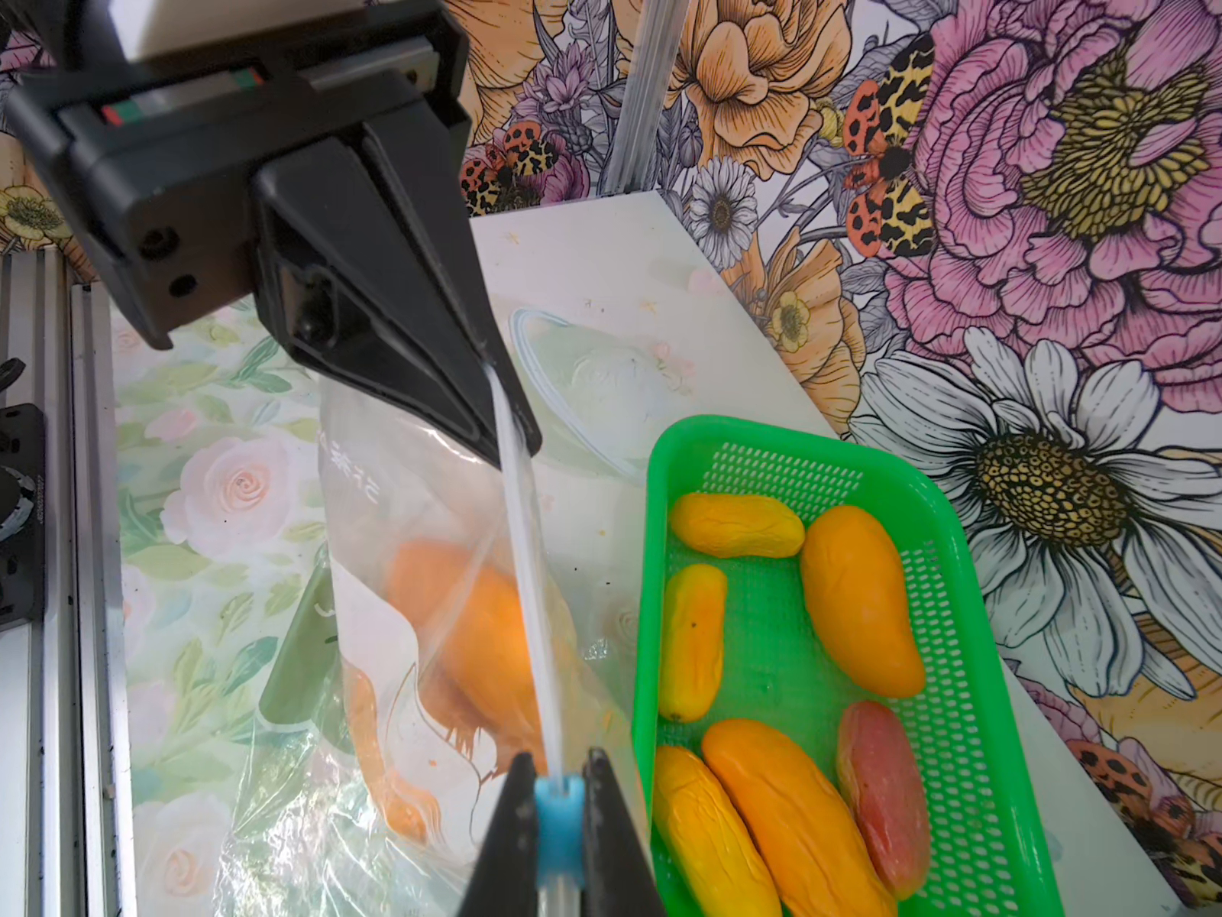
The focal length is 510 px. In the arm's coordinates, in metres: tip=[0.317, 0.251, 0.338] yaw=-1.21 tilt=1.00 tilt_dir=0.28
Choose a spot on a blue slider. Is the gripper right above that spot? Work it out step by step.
Blue slider: at (560, 817)
Spot straight below the gripper: (500, 798)
Error right in the picture ≈ -0.002 m
Error up in the picture ≈ -0.007 m
Picture right, in the arm's axes = (cos(yaw), sin(yaw)) = (cos(-1.21), sin(-1.21)) = (0.353, -0.936)
Picture up, in the arm's axes = (-sin(yaw), cos(yaw)) = (0.936, 0.353)
Move = error right · picture right + error up · picture up = -0.002 · (0.353, -0.936) + (-0.007) · (0.936, 0.353) = (-0.007, -0.001) m
Goal = tip + move = (0.317, 0.251) + (-0.007, -0.001) = (0.310, 0.250) m
Length of the move = √((-0.007)² + (-0.001)²) = 0.007 m
Lined up (within 0.02 m)? 0.007 < 0.02, so yes
